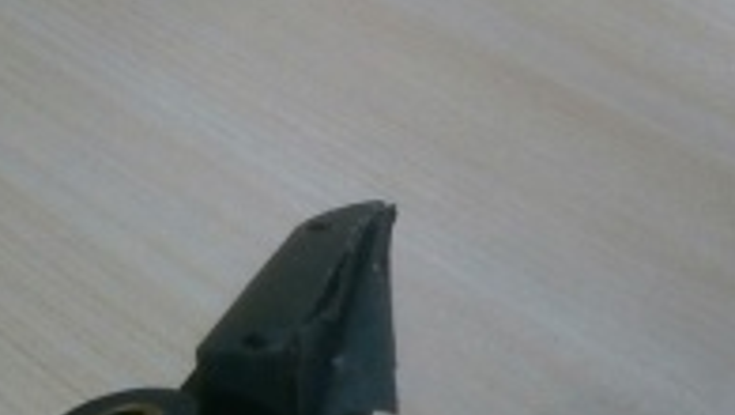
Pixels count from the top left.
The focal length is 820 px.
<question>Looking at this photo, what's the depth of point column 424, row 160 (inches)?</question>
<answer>Roughly 6.9 inches</answer>
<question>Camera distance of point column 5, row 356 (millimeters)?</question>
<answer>Roughly 171 millimeters</answer>
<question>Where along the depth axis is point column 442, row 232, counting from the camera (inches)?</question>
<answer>Roughly 6.6 inches</answer>
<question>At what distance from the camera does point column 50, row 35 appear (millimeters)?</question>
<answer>Roughly 208 millimeters</answer>
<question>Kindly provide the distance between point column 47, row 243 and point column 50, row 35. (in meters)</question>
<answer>Roughly 0.054 meters</answer>
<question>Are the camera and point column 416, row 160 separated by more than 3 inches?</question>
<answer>Yes</answer>
